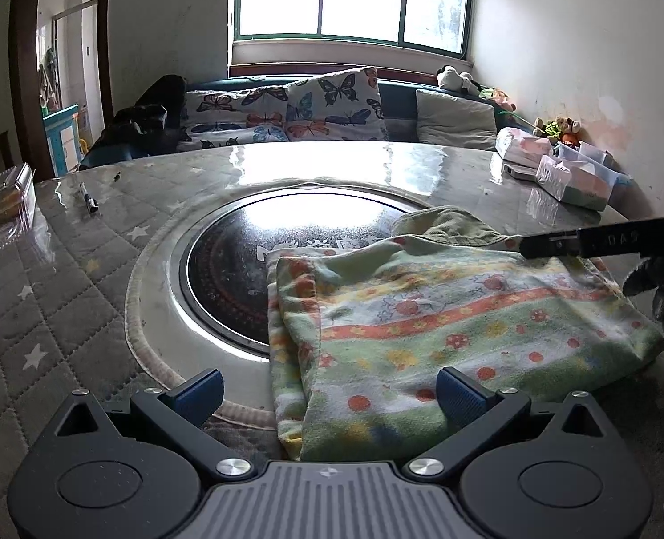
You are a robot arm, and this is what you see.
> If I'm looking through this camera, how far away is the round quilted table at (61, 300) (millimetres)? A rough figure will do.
I'd estimate 200 millimetres.
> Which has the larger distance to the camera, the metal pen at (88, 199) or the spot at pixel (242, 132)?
The spot at pixel (242, 132) is deeper.
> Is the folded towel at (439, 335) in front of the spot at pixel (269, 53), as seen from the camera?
yes
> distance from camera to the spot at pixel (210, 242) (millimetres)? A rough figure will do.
277 millimetres, roughly.
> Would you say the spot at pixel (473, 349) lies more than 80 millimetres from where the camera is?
yes
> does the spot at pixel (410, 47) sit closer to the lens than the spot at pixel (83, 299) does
no
